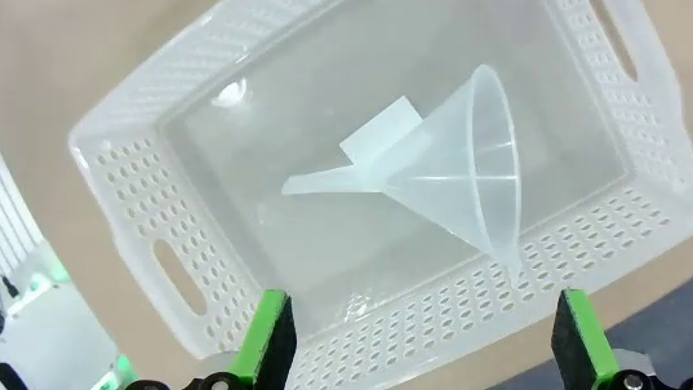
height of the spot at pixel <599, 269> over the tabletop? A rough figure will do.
3 inches
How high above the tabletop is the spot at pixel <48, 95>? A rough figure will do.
0 inches
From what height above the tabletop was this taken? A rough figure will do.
11 inches
